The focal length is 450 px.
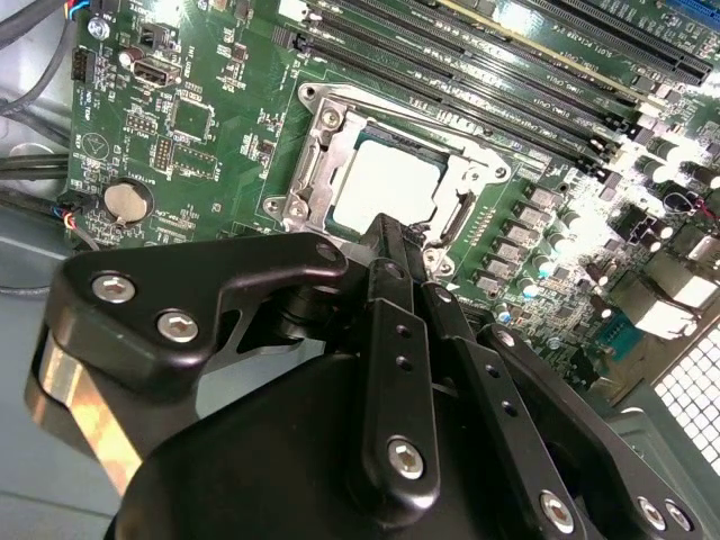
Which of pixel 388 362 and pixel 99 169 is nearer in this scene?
pixel 388 362

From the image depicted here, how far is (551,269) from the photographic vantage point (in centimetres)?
22.5

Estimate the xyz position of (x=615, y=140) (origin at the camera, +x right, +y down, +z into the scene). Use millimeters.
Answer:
(111, -55, 190)

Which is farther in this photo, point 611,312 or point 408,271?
point 611,312

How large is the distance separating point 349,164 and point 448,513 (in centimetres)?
15.9

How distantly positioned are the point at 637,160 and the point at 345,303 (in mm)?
171

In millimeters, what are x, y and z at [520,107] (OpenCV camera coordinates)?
(70, -69, 191)

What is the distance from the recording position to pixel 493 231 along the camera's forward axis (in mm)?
223

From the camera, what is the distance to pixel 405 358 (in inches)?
3.32

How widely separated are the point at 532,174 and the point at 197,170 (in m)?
0.158

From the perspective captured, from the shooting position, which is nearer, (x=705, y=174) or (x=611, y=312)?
(x=705, y=174)

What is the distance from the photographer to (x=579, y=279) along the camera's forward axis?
23.8 centimetres

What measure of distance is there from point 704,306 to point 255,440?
9.14 inches

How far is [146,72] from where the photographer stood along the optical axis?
175 millimetres

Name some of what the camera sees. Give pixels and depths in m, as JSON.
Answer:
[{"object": "cpu", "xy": [387, 186], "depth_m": 0.203}]

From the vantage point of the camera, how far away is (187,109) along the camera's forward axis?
7.69 inches

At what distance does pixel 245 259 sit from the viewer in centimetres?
9.4

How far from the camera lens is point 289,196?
209mm
